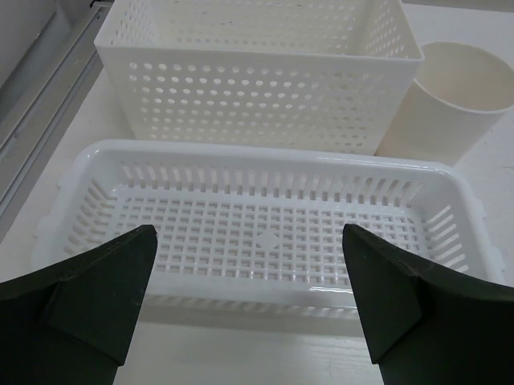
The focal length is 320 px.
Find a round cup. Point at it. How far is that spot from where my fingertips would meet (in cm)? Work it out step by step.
Where the fingertips would meet: pixel (246, 231), depth ~ 14.9 cm
Round cup: pixel (461, 91), depth ~ 24.8 cm
Ahead = object depth - fingertip depth = 24.8 - 14.9 = 9.9 cm
Right of the fingertips ~ 16.7 cm
Down from the fingertips ~ -10.0 cm
Straight-line distance = sqrt(ahead**2 + right**2 + down**2) = sqrt(9.9**2 + 16.7**2 + (-10.0)**2) = 21.8 cm
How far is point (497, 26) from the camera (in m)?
0.384
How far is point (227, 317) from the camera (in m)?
0.196
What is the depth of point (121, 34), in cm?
21.5
